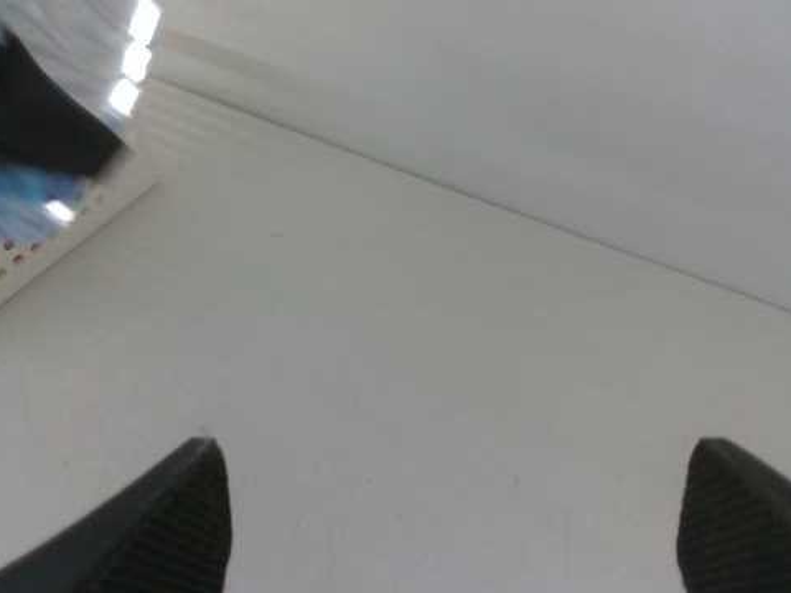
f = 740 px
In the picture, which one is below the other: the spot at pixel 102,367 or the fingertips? the fingertips
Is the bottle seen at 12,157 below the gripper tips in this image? no
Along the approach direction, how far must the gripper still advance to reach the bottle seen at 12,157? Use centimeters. 17.3 cm
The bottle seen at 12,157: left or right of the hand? left
